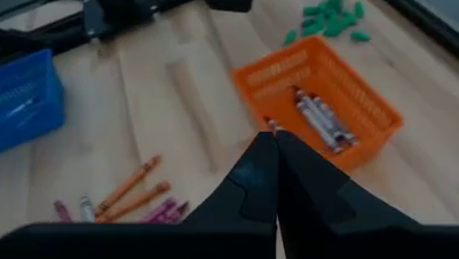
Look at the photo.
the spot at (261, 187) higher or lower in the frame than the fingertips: lower
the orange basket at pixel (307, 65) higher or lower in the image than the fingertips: higher
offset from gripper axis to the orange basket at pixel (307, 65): right 76 mm / down 83 mm
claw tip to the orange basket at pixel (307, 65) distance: 352 mm
